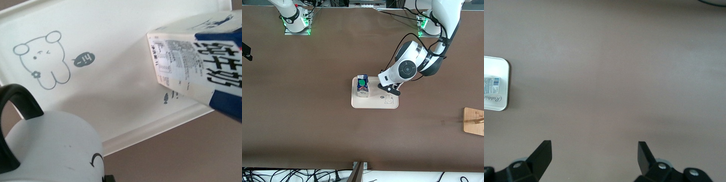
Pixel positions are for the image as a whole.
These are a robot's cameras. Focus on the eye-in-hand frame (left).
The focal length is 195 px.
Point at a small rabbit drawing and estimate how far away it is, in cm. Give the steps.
Position in the image: (43, 59)
Opposite edges: (35, 38), (54, 86)
Apparent size = sqrt((54 - 35)**2 + (86 - 38)**2) = 52 px
Actual size ~ 6.1 cm
Distance from the camera = focal length * actual size / apparent size = 195 * 6.1 / 52 = 22.9 cm
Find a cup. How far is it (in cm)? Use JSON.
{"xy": [45, 155], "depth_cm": 12.2}
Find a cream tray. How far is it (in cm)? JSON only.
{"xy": [105, 65], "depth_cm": 25.9}
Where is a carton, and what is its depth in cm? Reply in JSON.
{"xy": [216, 74], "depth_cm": 16.8}
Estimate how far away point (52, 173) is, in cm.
11.2
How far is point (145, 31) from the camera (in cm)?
25.2
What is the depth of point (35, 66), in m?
0.242
